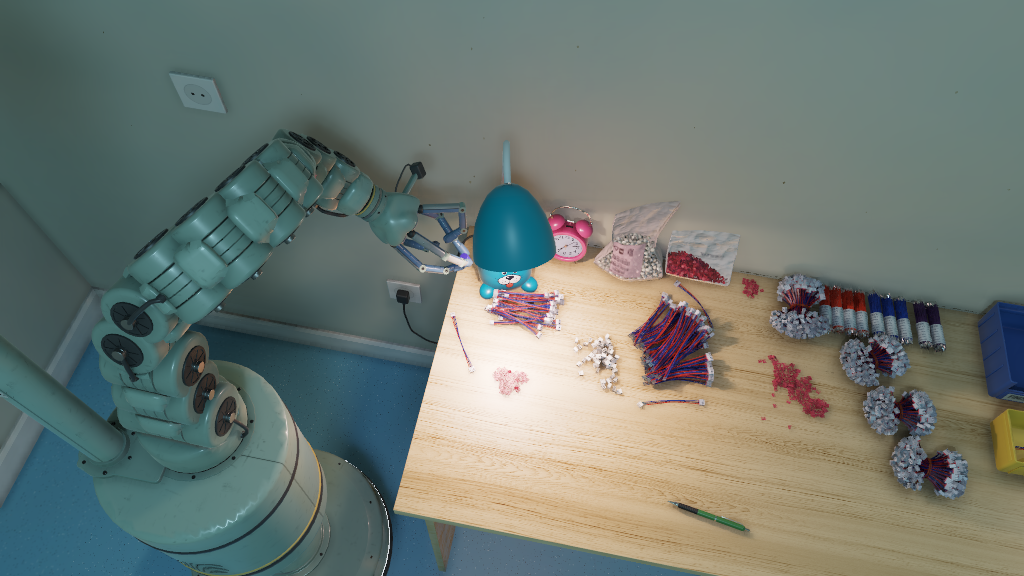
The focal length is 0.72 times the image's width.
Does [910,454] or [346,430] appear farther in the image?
[346,430]

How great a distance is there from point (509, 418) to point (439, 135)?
0.525 m

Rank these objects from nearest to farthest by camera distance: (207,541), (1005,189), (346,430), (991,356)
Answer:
(207,541), (1005,189), (991,356), (346,430)

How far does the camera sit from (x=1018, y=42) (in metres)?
0.972

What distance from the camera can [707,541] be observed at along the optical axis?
1243 millimetres

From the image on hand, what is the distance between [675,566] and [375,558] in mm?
750

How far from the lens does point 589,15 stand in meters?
1.061

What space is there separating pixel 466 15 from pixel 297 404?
138.0 cm

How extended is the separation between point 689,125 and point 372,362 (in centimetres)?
131.6

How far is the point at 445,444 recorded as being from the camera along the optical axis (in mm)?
1313

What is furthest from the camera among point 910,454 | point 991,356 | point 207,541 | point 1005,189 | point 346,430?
point 346,430

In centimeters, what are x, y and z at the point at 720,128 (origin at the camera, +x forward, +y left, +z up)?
(119.8, -33.6, 25.7)

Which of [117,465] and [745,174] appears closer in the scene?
[117,465]

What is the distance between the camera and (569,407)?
1356mm

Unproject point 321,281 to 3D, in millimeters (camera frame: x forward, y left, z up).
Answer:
(1898, 486, 17)

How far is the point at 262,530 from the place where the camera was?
117.0 centimetres

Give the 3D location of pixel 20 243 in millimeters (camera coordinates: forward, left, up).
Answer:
(1878, 1241, 112)

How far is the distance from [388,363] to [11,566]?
3.519ft

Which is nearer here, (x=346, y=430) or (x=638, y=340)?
(x=638, y=340)

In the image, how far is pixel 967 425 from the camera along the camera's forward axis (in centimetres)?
136.4

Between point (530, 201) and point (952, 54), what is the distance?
61.2 centimetres

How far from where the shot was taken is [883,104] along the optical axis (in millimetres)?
1097

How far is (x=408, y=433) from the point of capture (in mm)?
2099
